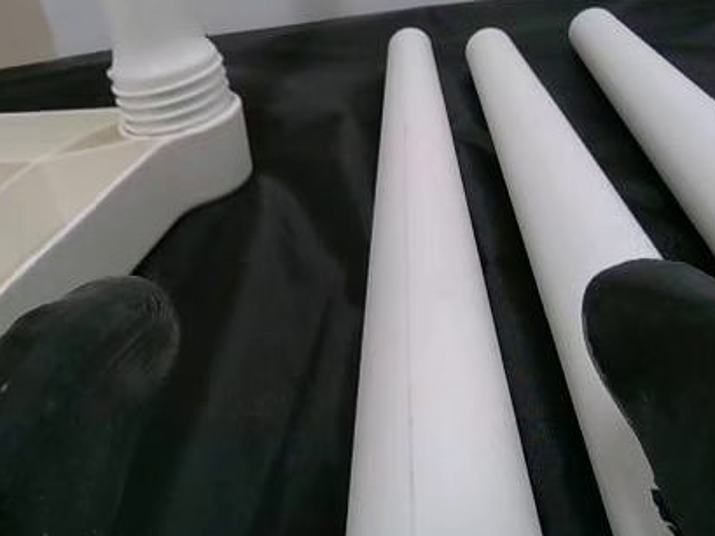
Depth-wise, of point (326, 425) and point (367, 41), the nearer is point (326, 425).
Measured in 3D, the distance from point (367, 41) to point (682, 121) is 277 mm.
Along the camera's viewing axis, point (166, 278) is 263 mm out.
